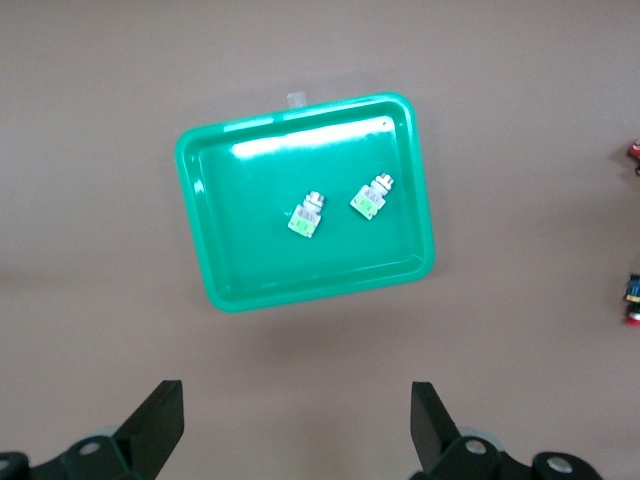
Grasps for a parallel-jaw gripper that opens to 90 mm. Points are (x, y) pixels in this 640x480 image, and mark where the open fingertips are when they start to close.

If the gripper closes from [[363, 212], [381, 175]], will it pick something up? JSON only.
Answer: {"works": false, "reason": "too_narrow"}

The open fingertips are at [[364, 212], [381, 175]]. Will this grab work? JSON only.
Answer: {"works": false, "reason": "too_narrow"}

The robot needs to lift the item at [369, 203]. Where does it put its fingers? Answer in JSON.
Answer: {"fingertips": [[357, 181], [388, 206]]}

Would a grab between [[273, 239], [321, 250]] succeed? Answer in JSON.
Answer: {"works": false, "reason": "misses"}

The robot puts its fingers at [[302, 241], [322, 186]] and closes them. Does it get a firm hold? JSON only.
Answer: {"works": true}

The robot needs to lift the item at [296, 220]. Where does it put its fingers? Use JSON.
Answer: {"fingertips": [[291, 203], [326, 221]]}

